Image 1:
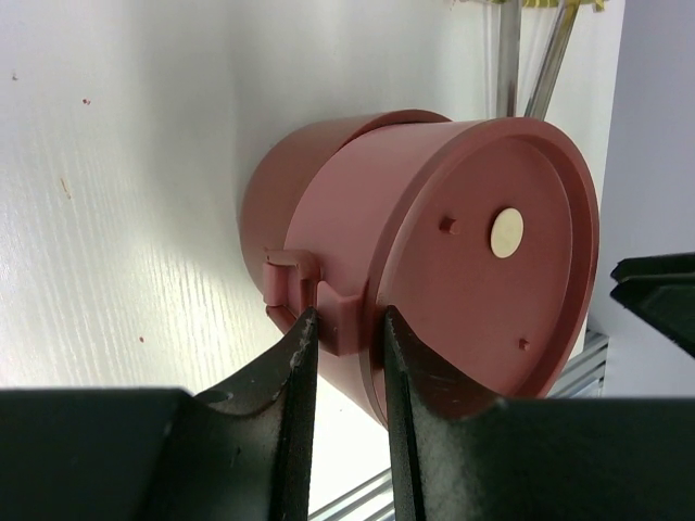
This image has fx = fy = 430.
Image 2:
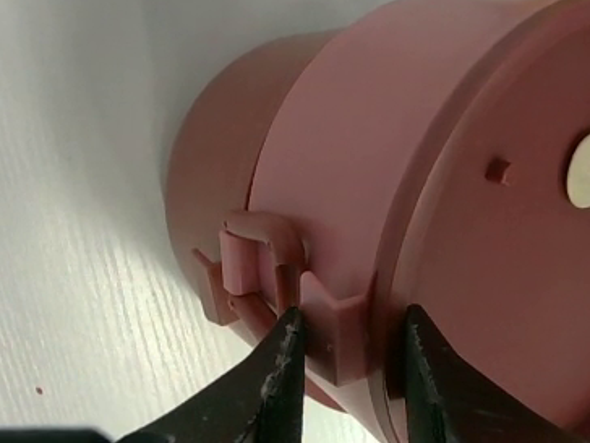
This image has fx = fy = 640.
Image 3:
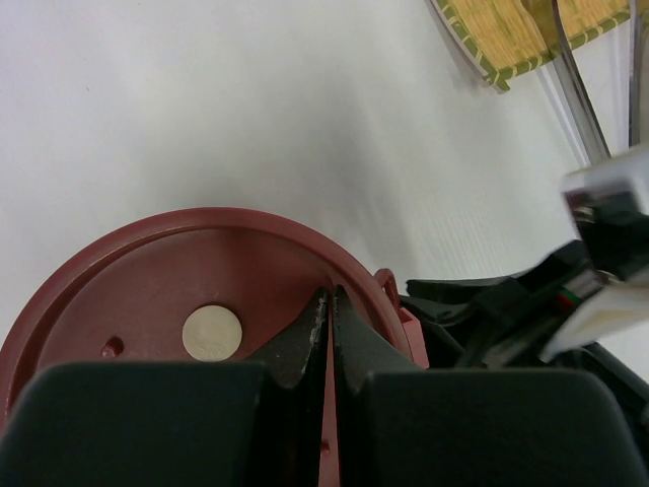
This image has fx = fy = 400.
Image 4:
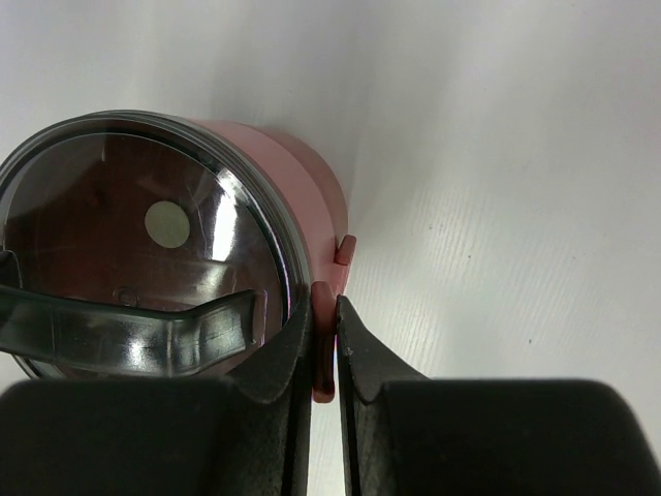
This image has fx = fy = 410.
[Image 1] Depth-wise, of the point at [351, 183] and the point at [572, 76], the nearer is the point at [351, 183].
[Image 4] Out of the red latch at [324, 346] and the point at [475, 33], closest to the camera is the red latch at [324, 346].
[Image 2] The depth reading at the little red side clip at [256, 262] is 16.2 cm.
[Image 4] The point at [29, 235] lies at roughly 16.9 cm from the camera.
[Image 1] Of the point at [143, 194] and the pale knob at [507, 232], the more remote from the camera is the point at [143, 194].
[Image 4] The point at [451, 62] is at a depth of 28.2 cm.
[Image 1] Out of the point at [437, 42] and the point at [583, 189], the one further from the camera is the point at [437, 42].
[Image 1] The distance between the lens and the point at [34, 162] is 21.0 cm.
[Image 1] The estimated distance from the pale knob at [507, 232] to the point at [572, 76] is 38.0 cm.
